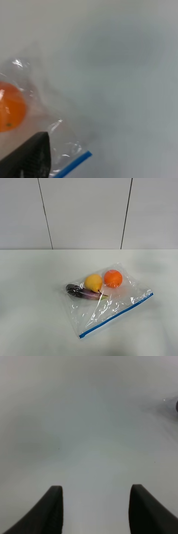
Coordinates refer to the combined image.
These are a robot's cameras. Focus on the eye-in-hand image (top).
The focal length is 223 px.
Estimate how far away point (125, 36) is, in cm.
39.6
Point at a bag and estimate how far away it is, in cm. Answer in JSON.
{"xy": [44, 118], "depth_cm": 35.9}
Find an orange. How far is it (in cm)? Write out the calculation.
Location: (6, 106)
Opposite edges: (9, 83), (9, 130)
Span in pixels = 130 - 83 = 47 px
Real span ≈ 7.5 cm
Distance = focal length · real span / span in pixels = 223 · 7.5 / 47 = 35.6 cm
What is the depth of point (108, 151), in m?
0.325
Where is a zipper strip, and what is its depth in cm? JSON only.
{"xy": [75, 163], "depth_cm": 32.5}
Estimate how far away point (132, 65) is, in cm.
37.3
